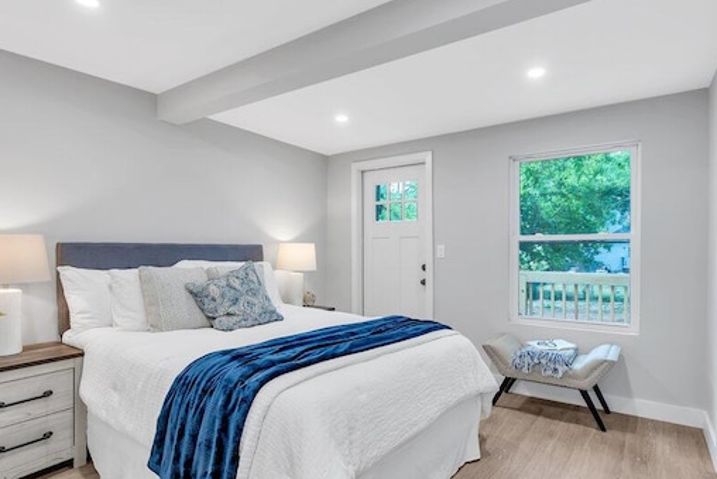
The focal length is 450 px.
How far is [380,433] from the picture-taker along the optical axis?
70.0 inches

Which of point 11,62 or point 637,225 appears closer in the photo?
point 11,62

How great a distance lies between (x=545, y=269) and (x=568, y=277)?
0.20 meters

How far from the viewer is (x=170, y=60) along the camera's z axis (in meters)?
2.80

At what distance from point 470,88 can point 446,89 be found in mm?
162

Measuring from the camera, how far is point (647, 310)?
330cm

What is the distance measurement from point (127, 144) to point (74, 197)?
0.54m

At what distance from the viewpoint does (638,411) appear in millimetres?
3286

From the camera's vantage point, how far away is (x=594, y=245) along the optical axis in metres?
3.63

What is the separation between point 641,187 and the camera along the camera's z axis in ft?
11.0

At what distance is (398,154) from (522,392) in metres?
2.51

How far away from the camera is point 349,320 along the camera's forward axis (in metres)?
3.06

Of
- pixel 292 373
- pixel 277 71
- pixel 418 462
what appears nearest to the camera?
pixel 292 373

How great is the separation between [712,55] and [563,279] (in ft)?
5.97

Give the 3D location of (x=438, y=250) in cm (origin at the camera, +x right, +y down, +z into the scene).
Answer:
(76, 11, 428)

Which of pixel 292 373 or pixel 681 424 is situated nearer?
pixel 292 373

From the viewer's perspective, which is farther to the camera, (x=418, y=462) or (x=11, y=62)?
(x=11, y=62)

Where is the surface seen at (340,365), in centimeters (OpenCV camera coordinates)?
(-8, 54, 190)

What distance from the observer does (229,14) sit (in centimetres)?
226

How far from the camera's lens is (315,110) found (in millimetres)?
3659

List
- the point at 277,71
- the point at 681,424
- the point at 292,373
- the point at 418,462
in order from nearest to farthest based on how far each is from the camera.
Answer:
the point at 292,373, the point at 418,462, the point at 277,71, the point at 681,424

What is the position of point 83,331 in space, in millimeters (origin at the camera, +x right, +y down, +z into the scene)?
(-1659, 558, 2714)

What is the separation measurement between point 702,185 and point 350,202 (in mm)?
3057
